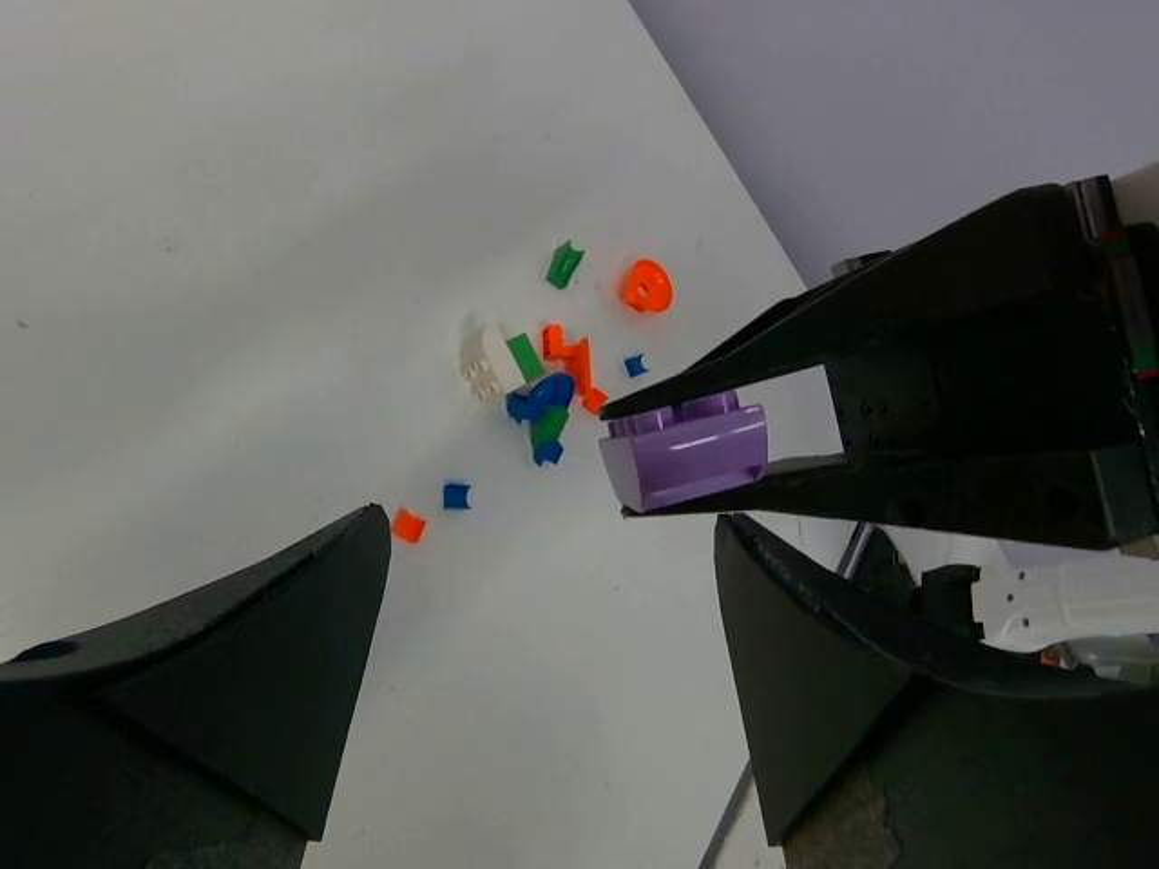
Question: What's the physical length of the purple brick?
Answer: 40 mm

Question: Distance of the purple brick from the lens?
Answer: 164 mm

